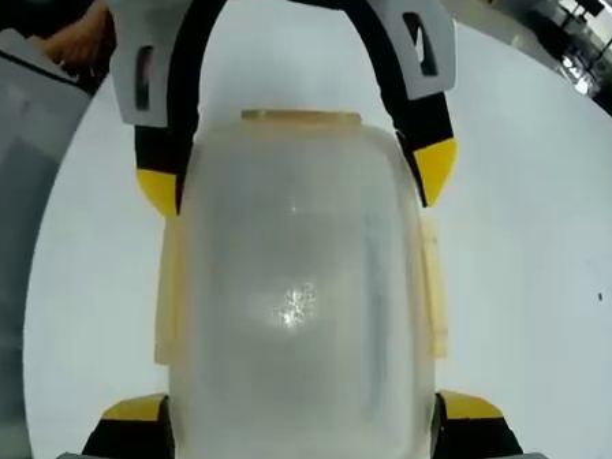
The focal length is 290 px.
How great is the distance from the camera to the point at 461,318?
0.181 meters

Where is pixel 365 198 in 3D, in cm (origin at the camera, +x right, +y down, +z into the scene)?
(3.4, -1.8, 16.4)

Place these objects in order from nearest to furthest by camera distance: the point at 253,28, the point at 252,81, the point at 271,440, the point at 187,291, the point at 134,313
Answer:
the point at 271,440 → the point at 187,291 → the point at 134,313 → the point at 252,81 → the point at 253,28

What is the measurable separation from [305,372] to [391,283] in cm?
6.4

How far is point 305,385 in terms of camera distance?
12.2 cm

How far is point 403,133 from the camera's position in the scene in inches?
4.18

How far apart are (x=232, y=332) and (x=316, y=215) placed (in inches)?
3.00

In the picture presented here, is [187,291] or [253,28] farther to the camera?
[253,28]

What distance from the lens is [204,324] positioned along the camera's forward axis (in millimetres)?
133

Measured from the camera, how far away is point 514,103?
302mm

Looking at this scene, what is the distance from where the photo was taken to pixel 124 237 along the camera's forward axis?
7.19 inches

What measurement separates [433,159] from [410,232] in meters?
0.058

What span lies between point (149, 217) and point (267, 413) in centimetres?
15.5

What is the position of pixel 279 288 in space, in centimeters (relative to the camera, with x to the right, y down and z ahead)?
(-1.3, 3.0, 14.3)

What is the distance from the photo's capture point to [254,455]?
4.15 inches

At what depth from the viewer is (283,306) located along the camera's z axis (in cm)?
13.9

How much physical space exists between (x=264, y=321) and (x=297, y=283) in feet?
0.084

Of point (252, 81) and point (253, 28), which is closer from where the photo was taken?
point (252, 81)

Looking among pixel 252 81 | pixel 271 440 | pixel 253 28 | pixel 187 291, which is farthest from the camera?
pixel 253 28

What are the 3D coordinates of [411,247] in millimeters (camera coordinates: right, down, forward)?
(60, 10, 155)

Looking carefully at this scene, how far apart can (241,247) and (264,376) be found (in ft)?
0.219

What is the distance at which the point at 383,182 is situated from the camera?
0.553 ft
